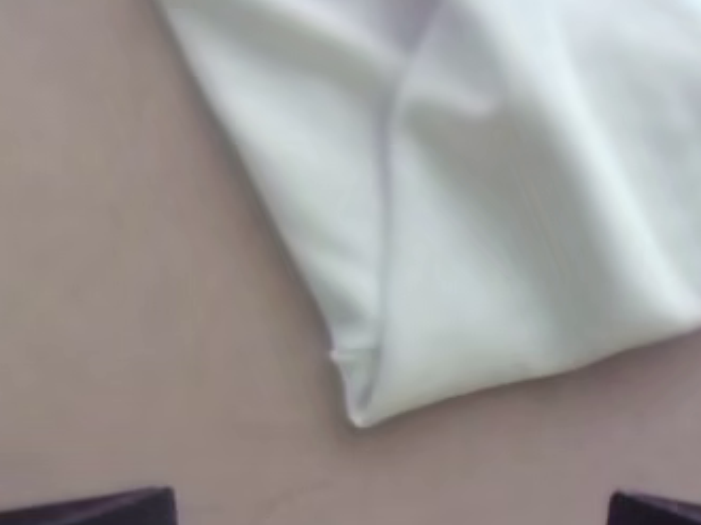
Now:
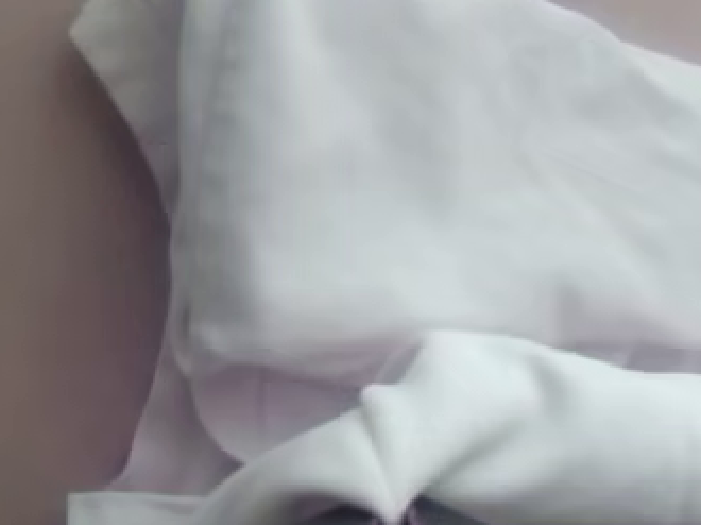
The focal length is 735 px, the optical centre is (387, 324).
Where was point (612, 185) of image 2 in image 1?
out of view
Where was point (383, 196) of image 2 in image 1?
out of view
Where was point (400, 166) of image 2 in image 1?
out of view
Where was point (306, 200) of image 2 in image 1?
out of view
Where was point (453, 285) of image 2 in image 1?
out of view
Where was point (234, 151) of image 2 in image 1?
out of view
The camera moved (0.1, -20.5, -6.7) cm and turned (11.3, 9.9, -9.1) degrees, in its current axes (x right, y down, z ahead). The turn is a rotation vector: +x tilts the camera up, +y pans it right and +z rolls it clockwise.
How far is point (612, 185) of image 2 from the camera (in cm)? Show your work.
Same point in image 1: out of view, so can't triangulate
Depth ≈ 22.3 cm
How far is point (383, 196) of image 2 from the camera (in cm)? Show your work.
Same point in image 1: out of view, so can't triangulate
Depth ≈ 18.1 cm
